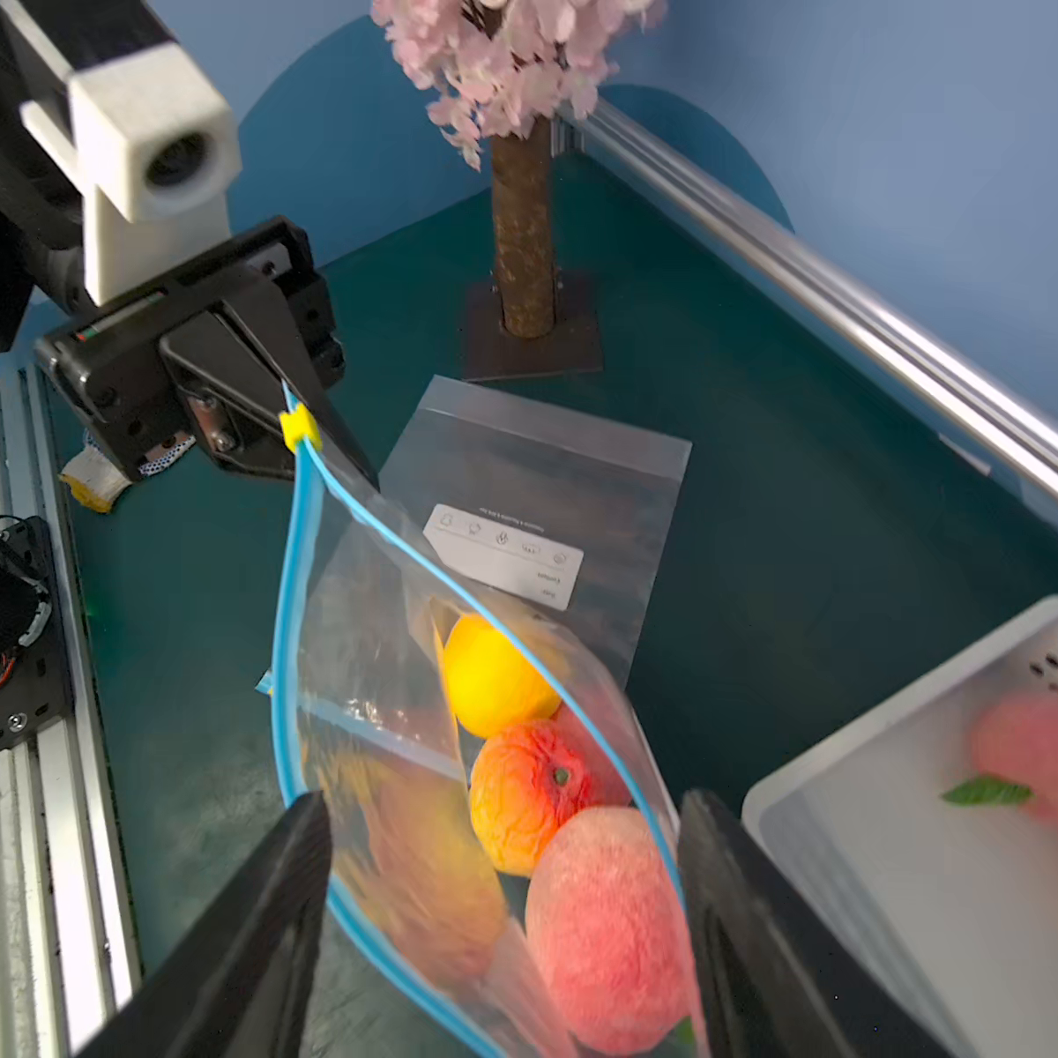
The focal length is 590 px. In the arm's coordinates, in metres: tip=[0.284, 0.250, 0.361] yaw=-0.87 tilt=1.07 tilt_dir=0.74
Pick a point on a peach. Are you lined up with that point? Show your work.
Peach: pixel (1054, 755)
Going straight down, the gripper lands at: (533, 913)
Offset right in the picture ~ 0.305 m
Offset up in the picture ~ 0.071 m
Picture right, in the arm's axes = (cos(yaw), sin(yaw)) = (cos(-0.87), sin(-0.87)) = (0.645, -0.764)
Picture up, in the arm's axes = (-sin(yaw), cos(yaw)) = (0.764, 0.645)
Move = offset right * picture right + offset up * picture up = 0.305 * (0.645, -0.764) + 0.071 * (0.764, 0.645) = (0.251, -0.187) m
New position = tip + move = (0.284, 0.250) + (0.251, -0.187) = (0.535, 0.063) m
Distance to move = sqrt(0.251**2 + (-0.187)**2) = 0.313 m
Lined up (within 0.02 m)? 0.313 >= 0.02, so no
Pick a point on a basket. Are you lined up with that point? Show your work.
Basket: pixel (948, 894)
Going straight down, the gripper lands at: (533, 913)
Offset right in the picture ~ 0.255 m
Offset up in the picture ~ 0.010 m
Picture right, in the arm's axes = (cos(yaw), sin(yaw)) = (cos(-0.87), sin(-0.87)) = (0.645, -0.764)
Picture up, in the arm's axes = (-sin(yaw), cos(yaw)) = (0.764, 0.645)
Move = offset right * picture right + offset up * picture up = 0.255 * (0.645, -0.764) + 0.010 * (0.764, 0.645) = (0.172, -0.188) m
New position = tip + move = (0.284, 0.250) + (0.172, -0.188) = (0.456, 0.062) m
Distance to move = sqrt(0.172**2 + (-0.188)**2) = 0.255 m
Lined up (within 0.02 m)? 0.255 >= 0.02, so no
